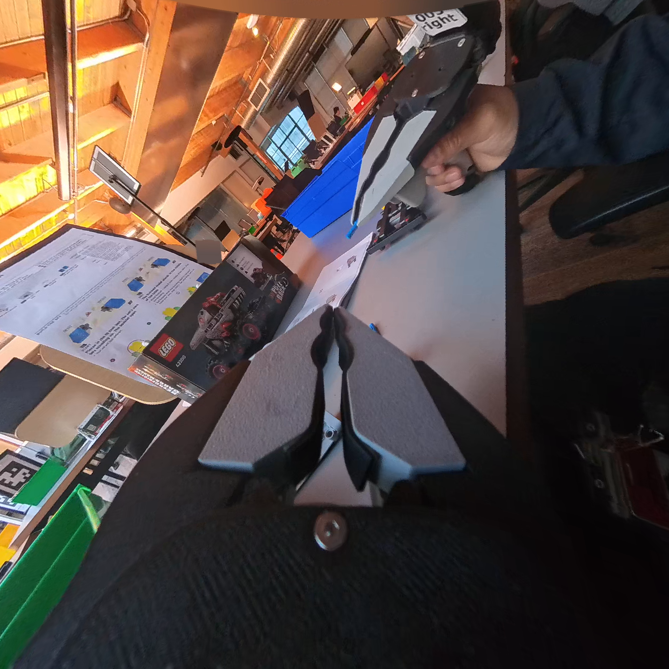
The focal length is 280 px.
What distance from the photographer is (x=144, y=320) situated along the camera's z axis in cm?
51.7

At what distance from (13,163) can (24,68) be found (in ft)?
4.212

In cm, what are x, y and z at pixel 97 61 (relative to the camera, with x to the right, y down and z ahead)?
(-270.0, -310.0, 319.1)

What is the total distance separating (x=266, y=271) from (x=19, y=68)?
435.1 centimetres

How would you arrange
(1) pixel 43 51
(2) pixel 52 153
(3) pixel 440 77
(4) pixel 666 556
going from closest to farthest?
(4) pixel 666 556 → (3) pixel 440 77 → (1) pixel 43 51 → (2) pixel 52 153

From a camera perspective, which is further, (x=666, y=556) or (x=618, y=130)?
(x=618, y=130)

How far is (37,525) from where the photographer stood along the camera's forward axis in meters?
1.285

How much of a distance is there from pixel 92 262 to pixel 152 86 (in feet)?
17.558

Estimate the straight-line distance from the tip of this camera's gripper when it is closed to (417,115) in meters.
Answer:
0.199

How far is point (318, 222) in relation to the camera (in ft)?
2.521

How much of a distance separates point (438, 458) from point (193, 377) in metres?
0.384

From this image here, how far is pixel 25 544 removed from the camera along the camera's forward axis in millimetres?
1258

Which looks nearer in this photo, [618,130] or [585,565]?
[585,565]

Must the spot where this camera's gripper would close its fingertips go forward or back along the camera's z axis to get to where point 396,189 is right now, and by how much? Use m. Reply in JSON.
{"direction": "forward", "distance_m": 0.092}

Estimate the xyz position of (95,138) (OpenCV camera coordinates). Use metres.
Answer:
(-3.504, -2.866, 4.111)

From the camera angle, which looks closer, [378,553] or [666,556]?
[378,553]

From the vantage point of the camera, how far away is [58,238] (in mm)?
627

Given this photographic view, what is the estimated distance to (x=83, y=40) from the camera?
309.2cm

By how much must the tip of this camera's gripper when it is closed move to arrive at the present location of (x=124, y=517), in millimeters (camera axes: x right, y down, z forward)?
(-41, 51, -97)

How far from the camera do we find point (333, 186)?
650 millimetres

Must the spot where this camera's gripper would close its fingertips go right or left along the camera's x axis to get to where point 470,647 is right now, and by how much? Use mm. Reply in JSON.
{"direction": "right", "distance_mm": 19}

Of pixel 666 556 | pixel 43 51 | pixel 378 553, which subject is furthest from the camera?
pixel 43 51

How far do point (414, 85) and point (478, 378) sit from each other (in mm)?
252

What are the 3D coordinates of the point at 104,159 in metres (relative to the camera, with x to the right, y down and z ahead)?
(-1.597, -1.213, 1.945)

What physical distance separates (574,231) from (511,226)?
0.375 ft

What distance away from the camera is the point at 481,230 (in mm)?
250

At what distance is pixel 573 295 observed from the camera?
0.332 m
